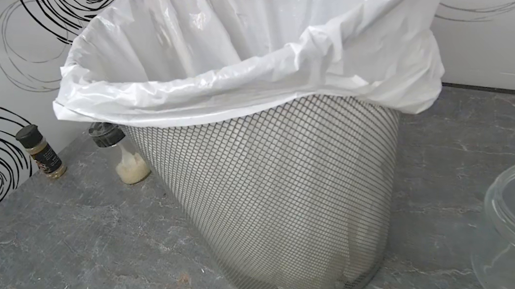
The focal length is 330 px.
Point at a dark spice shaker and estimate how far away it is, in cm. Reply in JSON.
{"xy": [28, 136], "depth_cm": 61.3}
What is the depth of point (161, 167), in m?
0.23
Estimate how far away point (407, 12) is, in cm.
16.4
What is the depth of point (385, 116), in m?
0.21
